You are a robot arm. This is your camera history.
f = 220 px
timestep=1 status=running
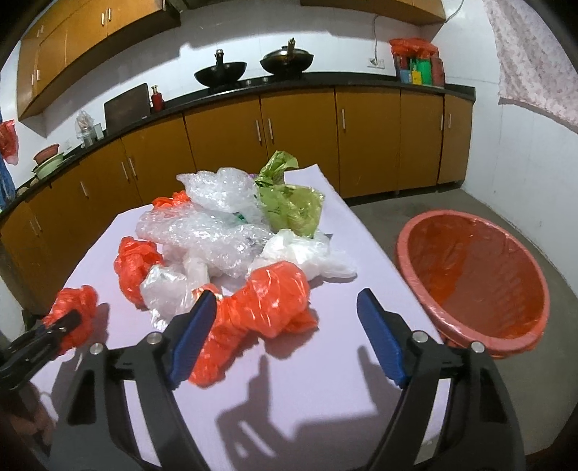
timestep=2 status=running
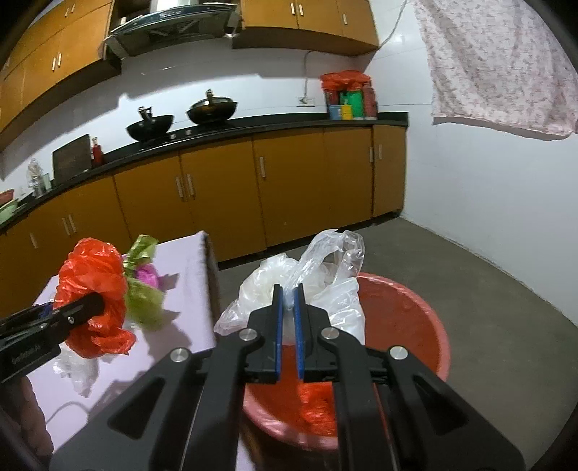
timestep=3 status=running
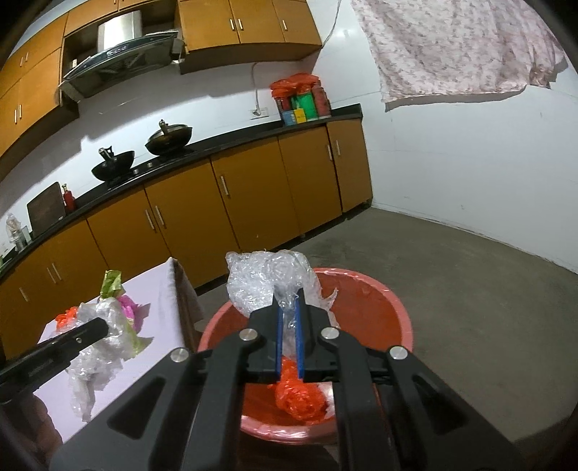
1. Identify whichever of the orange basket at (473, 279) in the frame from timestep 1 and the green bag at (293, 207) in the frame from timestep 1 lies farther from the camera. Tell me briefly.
Looks like the orange basket.
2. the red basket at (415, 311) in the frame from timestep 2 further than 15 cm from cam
Yes
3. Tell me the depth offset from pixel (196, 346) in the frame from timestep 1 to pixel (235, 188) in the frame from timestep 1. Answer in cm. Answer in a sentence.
Pixel (235, 188) in the frame from timestep 1 sits 18.1 cm further back.
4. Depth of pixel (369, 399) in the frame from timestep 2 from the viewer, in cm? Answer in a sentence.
Pixel (369, 399) in the frame from timestep 2 sits about 4.5 cm away.
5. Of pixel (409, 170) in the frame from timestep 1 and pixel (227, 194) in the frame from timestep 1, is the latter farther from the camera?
No
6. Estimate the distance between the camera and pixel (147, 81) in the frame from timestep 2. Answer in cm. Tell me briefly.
106.1 cm or so.
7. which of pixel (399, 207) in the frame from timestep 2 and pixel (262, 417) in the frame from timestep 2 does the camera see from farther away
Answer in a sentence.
Pixel (399, 207) in the frame from timestep 2 is farther.
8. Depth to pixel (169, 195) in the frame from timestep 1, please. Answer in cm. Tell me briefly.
106.4 cm or so.
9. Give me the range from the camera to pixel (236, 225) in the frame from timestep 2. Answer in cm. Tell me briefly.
About 117.6 cm.
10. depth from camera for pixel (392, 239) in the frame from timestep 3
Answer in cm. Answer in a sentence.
It's about 125.8 cm away.
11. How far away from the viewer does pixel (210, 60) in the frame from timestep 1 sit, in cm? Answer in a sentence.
The depth is 111.1 cm.
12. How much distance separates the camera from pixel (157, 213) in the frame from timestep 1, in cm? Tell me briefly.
Roughly 26.5 cm from the viewpoint.
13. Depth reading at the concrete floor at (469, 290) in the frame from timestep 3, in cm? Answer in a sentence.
It's about 70.6 cm away.
